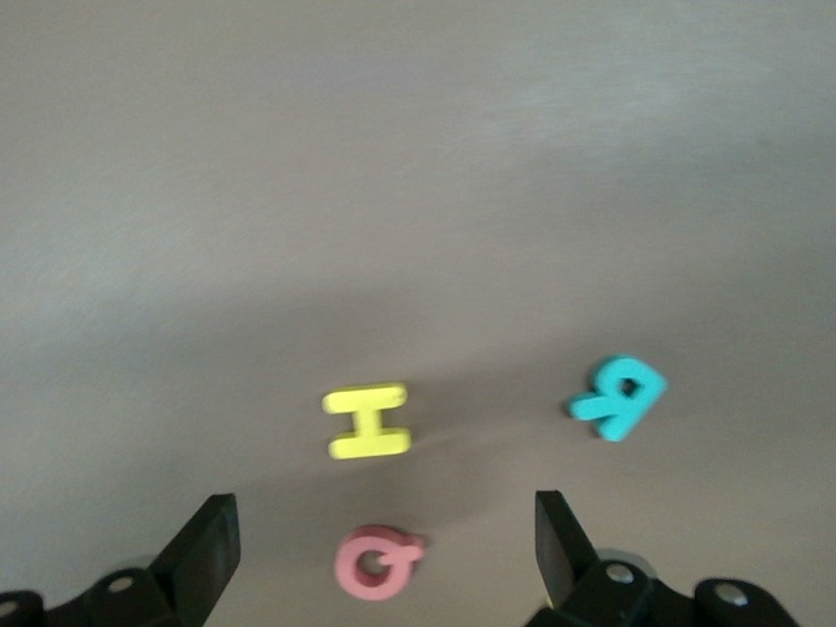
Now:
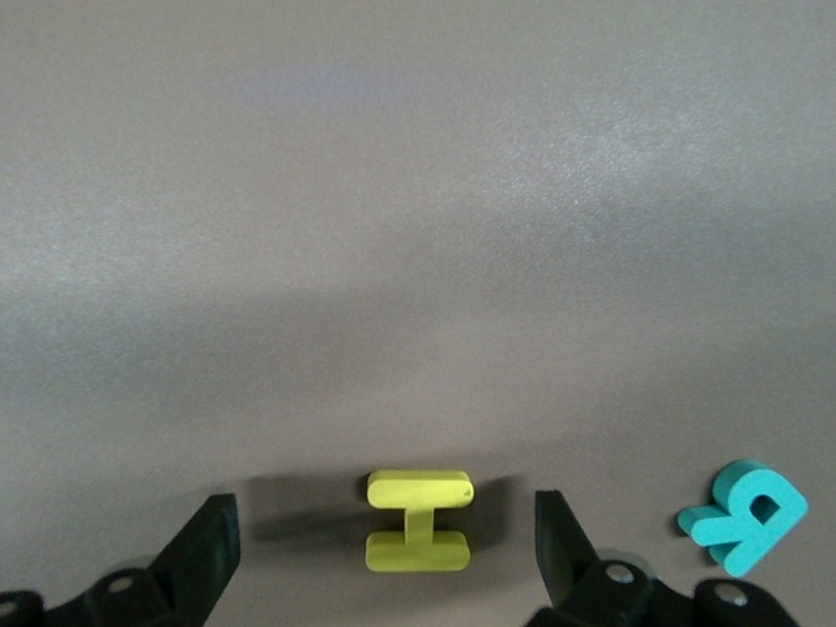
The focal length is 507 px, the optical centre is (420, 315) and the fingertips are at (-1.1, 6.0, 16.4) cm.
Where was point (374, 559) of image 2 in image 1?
[335, 449]
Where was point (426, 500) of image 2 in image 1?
[371, 404]
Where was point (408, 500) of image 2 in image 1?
[358, 405]
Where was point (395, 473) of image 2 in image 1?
[348, 387]
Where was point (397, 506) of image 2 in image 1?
[350, 410]
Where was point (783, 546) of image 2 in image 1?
[649, 414]
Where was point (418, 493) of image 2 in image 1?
[365, 399]
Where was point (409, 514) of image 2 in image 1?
[359, 414]
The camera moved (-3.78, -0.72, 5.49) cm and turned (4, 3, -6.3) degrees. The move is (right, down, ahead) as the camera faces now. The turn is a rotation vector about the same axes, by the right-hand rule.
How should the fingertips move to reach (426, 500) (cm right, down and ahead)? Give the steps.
Same point in image 1: (371, 404)
Lens distortion: small
With the camera's turn undone = (371, 404) rotated by (-4, -3, 6.3) degrees = (331, 434)
Parallax in x = 331 - 426 = -95 px
Pixels from centre = 331 - 420 = -89 px
Depth = (focal length * move right - pixels from centre * move ahead) / parallax = (507 * (-3.78) - (-89) * 5.49) / (-95) = (-1916.46 - (-488.61)) / (-95) = -1427.85 / (-95) = 15.0 cm
Right of the camera = (x - centre x) * depth / focal length = (426 - 420) * 15.0 / 507 = 0.2 cm
Down from the camera = (y - centre y) * depth / focal length = (500 - 315) * 15.0 / 507 = 5.5 cm
From the fingertips = (right, down, depth) - fingertips = (0.2, 5.5, 15.0) - (-1.1, 6.0, 16.4) = (1.3, -0.5, -1.4) cm
Would the fingertips close on that exact spot? yes
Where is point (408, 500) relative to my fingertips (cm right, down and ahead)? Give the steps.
Same point in image 1: (358, 405)
Lens distortion: small
With the camera's turn undone = (358, 405) rotated by (-4, -3, 6.3) degrees = (318, 434)
Parallax in x = 318 - 408 = -90 px
Pixels from centre = 318 - 420 = -102 px
Depth = (focal length * move right - pixels from centre * move ahead) / parallax = (507 * (-3.78) - (-102) * 5.49) / (-90) = (-1916.46 - (-559.98)) / (-90) = -1356.48 / (-90) = 15.1 cm
Right of the camera = (x - centre x) * depth / focal length = (408 - 420) * 15.1 / 507 = -0.4 cm
Down from the camera = (y - centre y) * depth / focal length = (500 - 315) * 15.1 / 507 = 5.5 cm
From the fingertips = (right, down, depth) - fingertips = (-0.4, 5.5, 15.1) - (-1.1, 6.0, 16.4) = (0.7, -0.5, -1.3) cm
Would the fingertips close on that exact spot? yes
